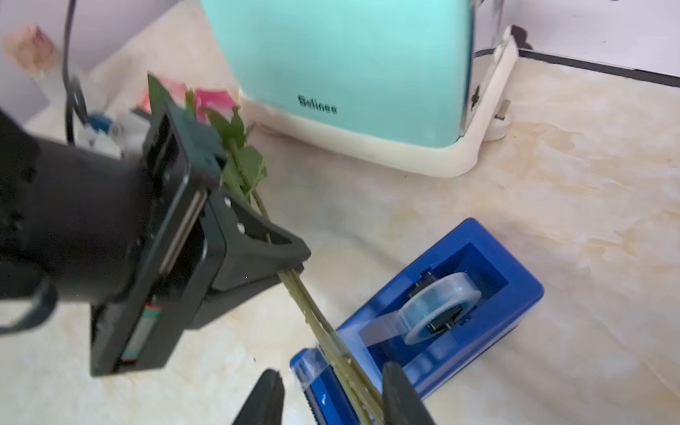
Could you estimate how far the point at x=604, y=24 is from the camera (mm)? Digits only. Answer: 362
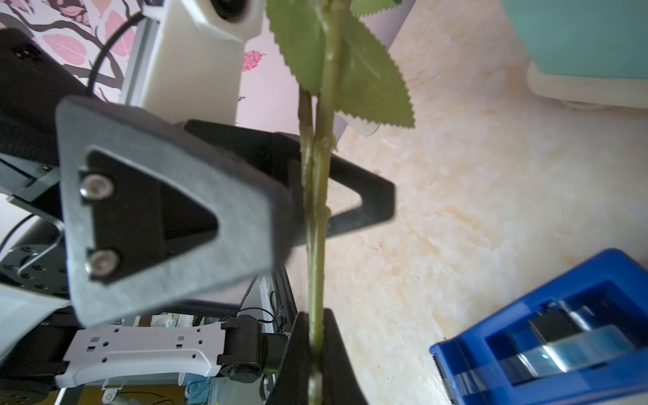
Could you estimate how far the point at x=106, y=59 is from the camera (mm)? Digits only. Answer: 432
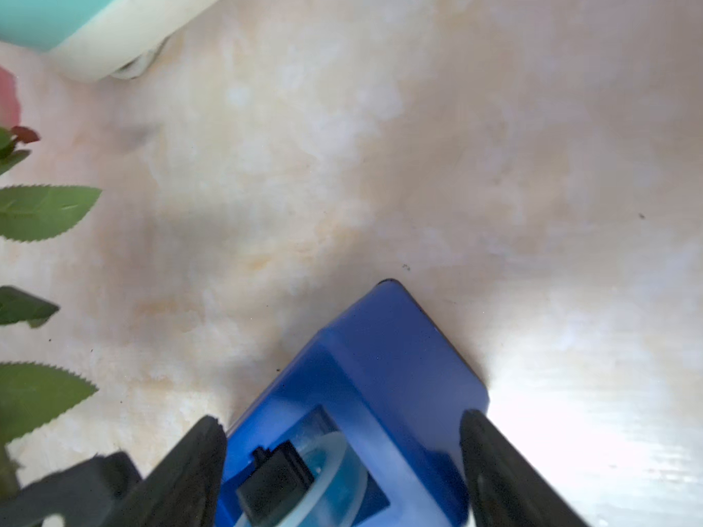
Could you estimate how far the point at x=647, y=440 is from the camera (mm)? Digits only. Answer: 130
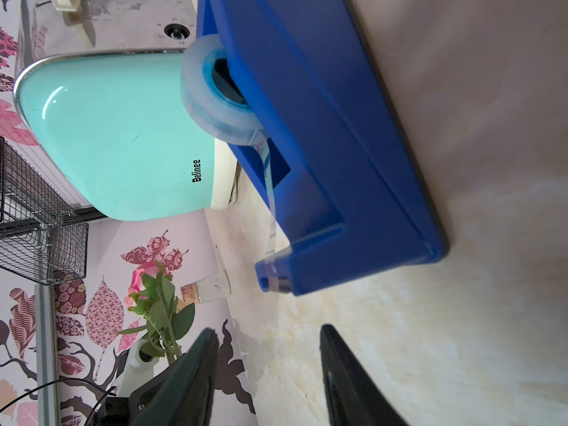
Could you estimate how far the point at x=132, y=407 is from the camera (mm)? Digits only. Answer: 250
